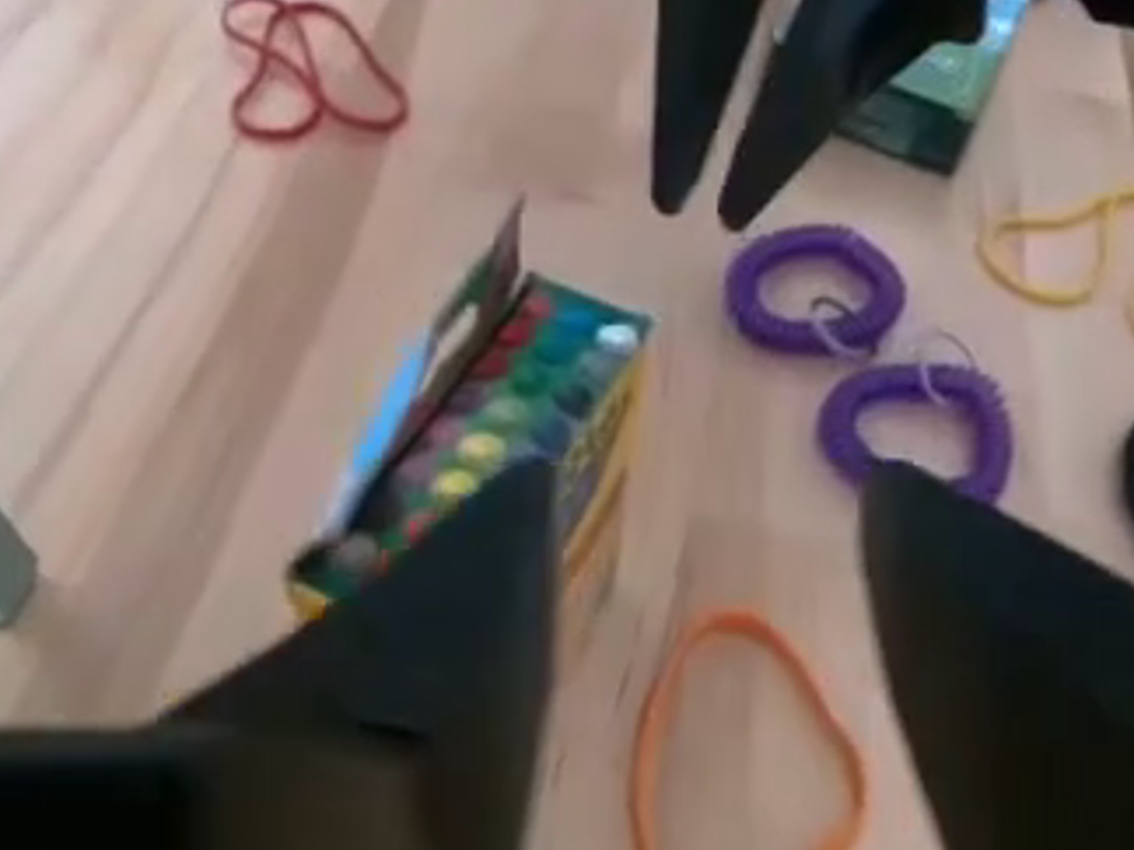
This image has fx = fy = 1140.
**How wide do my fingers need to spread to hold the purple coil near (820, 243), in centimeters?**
5 cm.

